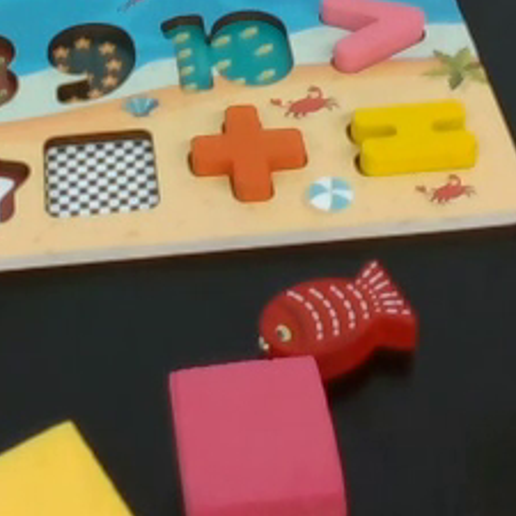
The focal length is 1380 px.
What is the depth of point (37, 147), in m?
0.47
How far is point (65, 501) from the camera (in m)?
0.34
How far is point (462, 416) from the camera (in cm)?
38.9
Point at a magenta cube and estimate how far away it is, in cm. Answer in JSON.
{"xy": [260, 468], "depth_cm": 33.7}
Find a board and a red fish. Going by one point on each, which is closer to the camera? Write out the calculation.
Board: at (443, 184), depth ≈ 44.8 cm
Red fish: at (335, 319), depth ≈ 40.4 cm
Compare the depths: 40.4 < 44.8
Closer: red fish
